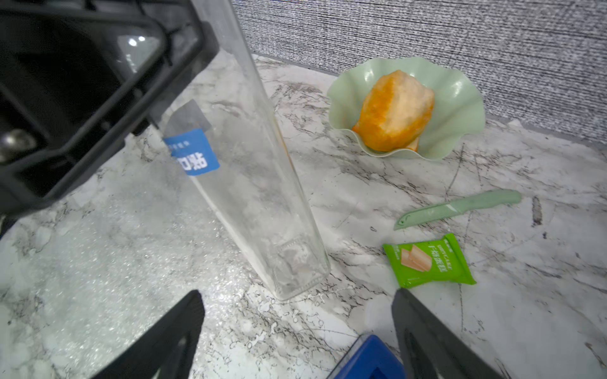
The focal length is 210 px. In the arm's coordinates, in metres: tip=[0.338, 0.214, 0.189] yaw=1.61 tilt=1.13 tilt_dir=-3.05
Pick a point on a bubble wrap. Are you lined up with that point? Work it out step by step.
Bubble wrap: at (114, 246)
Spot straight below the gripper: (316, 338)
Gap right in the image ≈ -0.311 m
Gap up in the image ≈ 0.114 m
Image right, in the arm's axes = (cos(yaw), sin(yaw)) = (cos(1.61), sin(1.61)) = (-0.039, 0.999)
Image up, in the arm's axes = (-sin(yaw), cos(yaw)) = (-0.999, -0.039)
Move = gap right · image right + gap up · image up = -0.311 · (-0.039, 0.999) + 0.114 · (-0.999, -0.039) = (-0.102, -0.315) m
Target = tip + move = (0.338, 0.214) + (-0.102, -0.315) = (0.236, -0.101) m
Length of the move = √((-0.102)² + (-0.315)²) = 0.331 m
Lined up (within 0.02 m)? 0.331 ≥ 0.02, so no
